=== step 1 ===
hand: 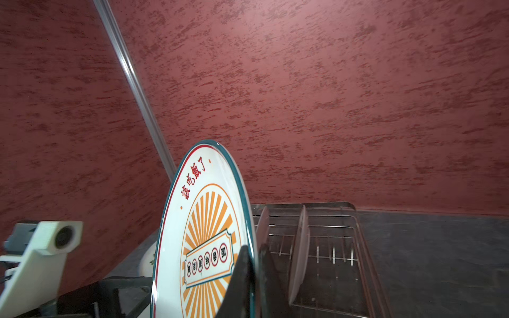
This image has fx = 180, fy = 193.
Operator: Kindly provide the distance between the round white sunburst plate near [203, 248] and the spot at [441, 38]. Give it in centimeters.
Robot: 57.6
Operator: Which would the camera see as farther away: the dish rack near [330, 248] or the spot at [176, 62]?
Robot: spot at [176, 62]
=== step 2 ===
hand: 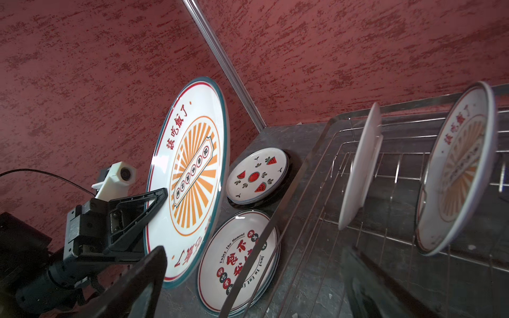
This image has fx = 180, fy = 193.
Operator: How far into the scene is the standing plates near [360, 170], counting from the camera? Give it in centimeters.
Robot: 19.9
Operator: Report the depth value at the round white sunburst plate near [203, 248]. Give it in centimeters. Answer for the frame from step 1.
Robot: 16.1
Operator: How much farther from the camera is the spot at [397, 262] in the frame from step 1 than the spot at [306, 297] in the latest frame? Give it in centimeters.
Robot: 12.3
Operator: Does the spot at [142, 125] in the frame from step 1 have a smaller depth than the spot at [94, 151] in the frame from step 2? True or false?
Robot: False
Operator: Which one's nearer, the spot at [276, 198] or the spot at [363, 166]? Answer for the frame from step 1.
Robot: spot at [363, 166]
